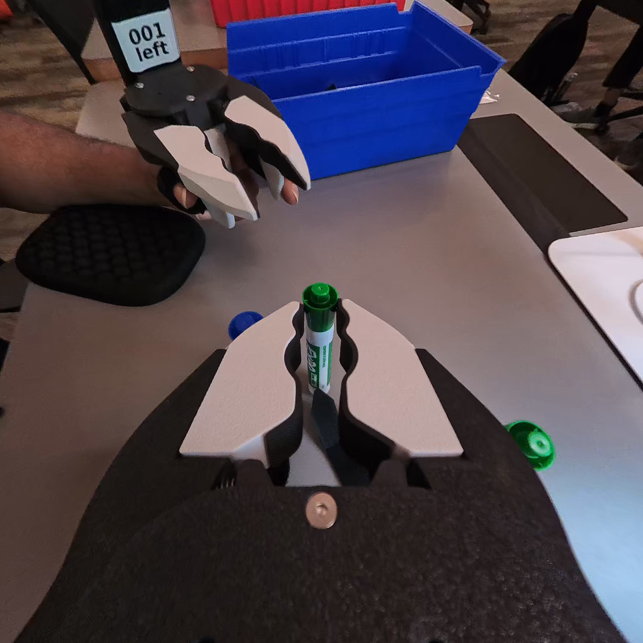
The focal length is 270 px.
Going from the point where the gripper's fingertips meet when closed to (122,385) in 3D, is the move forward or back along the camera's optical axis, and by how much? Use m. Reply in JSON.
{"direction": "forward", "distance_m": 0.092}

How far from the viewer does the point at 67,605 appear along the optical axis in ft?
0.137

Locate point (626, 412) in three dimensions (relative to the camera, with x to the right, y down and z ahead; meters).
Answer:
(0.256, 0.077, 0.227)

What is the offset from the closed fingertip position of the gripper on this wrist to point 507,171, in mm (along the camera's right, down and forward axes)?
(258, -200, 231)

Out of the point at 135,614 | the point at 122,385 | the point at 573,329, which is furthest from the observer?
the point at 573,329

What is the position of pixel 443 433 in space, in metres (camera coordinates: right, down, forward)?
(0.030, 0.028, 0.067)

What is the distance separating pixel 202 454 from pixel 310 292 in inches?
3.54

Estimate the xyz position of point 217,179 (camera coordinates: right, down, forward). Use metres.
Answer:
(-0.062, -0.084, 0.160)

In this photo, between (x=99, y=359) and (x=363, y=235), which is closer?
(x=99, y=359)

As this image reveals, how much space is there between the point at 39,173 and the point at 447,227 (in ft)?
1.495

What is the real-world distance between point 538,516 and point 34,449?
1.047 ft

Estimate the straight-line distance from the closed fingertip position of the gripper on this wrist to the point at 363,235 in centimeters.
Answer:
20.4

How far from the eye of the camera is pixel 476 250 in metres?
0.309

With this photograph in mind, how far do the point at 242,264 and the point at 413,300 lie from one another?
18.8 centimetres

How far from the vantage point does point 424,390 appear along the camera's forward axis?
79mm

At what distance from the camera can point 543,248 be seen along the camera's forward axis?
31.0cm

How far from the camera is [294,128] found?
0.289 m

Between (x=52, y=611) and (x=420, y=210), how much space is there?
38.7 centimetres

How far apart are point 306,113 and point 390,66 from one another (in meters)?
0.290

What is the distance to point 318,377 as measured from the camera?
19.4 centimetres

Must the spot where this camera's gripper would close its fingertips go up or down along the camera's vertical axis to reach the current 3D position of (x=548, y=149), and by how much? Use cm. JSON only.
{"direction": "up", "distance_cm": 24.6}

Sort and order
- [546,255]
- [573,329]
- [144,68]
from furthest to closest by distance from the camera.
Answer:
1. [546,255]
2. [573,329]
3. [144,68]

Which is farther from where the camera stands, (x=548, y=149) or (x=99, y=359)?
(x=548, y=149)

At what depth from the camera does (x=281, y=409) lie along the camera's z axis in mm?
73

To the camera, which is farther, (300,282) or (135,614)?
(300,282)

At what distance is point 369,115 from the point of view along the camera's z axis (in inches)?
11.96

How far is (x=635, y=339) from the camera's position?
253 millimetres
